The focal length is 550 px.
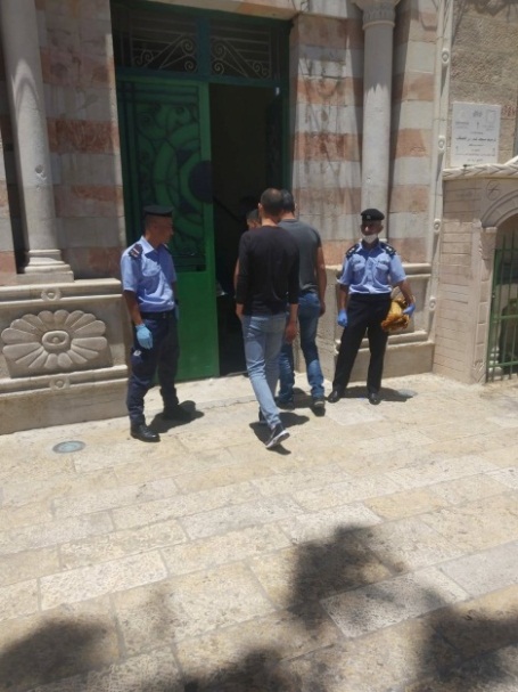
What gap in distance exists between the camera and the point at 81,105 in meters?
4.97

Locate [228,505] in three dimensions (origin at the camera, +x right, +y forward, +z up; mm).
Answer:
(-199, 3572, -1034)

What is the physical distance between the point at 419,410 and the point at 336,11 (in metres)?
4.22

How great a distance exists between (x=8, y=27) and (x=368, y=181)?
12.1 ft

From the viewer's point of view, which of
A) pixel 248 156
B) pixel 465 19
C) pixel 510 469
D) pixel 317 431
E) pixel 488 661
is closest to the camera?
pixel 488 661

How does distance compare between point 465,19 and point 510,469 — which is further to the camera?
point 465,19

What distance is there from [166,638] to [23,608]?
754 millimetres

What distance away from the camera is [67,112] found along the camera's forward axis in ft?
16.2

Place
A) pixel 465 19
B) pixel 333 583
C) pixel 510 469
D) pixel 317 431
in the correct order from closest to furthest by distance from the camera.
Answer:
pixel 333 583
pixel 510 469
pixel 317 431
pixel 465 19

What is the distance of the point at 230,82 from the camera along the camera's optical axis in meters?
5.80

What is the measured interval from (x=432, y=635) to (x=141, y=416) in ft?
9.53

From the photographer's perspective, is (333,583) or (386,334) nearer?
(333,583)

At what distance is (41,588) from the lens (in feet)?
9.11

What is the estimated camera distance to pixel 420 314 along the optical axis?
6.40 meters

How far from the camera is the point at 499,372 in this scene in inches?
248

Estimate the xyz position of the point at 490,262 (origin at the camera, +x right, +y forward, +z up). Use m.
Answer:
(2.44, 5.82, 0.88)

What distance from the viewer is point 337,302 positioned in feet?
18.8

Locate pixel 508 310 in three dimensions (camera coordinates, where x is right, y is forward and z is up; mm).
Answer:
(2820, 6230, 399)

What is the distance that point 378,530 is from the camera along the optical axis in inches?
129

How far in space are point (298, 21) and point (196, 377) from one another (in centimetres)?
394

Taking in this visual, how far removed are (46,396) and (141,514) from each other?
1.82 metres

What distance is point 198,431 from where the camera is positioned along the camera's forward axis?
15.8 feet

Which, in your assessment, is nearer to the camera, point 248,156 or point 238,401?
point 238,401
